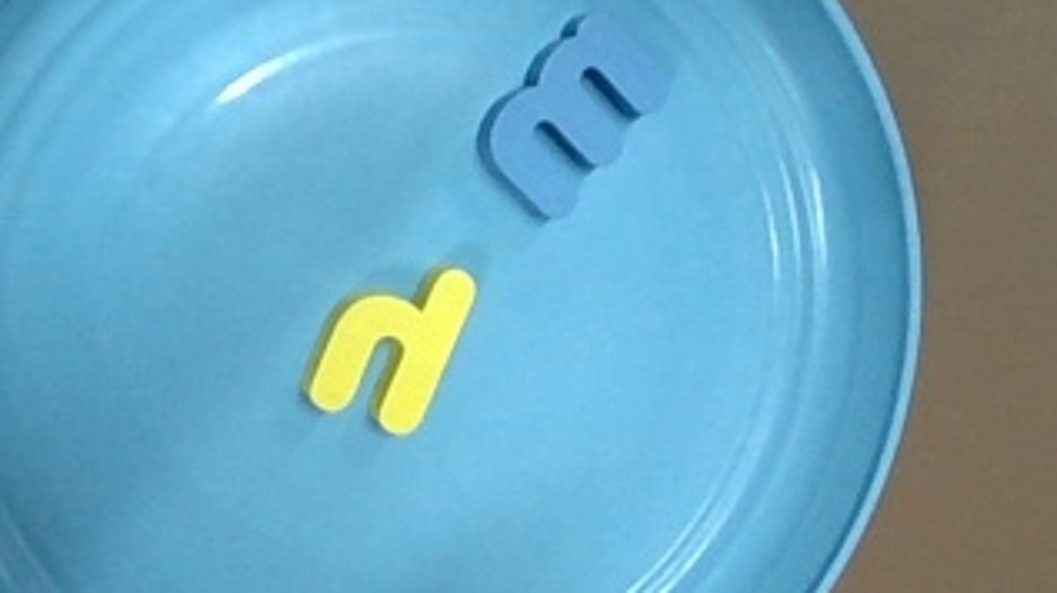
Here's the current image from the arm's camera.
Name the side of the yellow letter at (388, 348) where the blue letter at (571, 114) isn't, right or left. left
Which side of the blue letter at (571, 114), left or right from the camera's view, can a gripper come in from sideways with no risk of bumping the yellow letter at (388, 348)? right
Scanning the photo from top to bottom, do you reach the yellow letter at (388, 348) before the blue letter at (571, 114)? no
